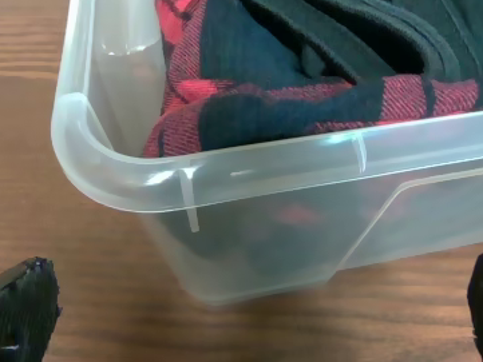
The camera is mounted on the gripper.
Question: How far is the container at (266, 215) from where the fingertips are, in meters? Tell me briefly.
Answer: roughly 0.044 m

